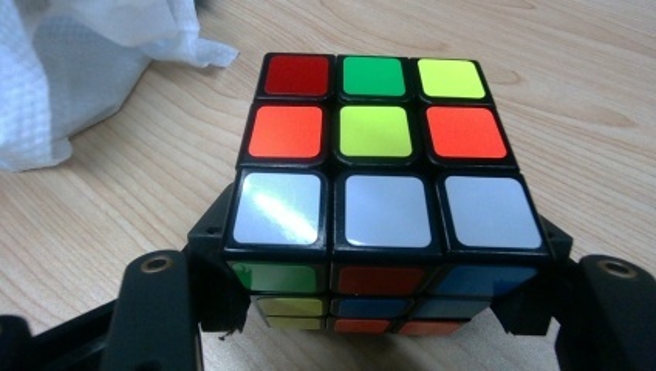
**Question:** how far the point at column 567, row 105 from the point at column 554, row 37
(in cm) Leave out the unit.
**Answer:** 5.2

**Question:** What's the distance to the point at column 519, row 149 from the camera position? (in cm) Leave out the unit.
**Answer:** 14.5

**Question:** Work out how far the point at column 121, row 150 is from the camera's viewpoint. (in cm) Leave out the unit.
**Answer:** 15.7

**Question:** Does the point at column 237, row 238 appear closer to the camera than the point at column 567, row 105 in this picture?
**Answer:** yes

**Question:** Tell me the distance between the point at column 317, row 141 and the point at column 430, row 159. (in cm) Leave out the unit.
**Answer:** 2.1

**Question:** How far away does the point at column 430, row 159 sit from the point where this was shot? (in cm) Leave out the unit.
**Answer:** 6.0

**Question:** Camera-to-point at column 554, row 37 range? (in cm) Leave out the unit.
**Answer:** 18.2

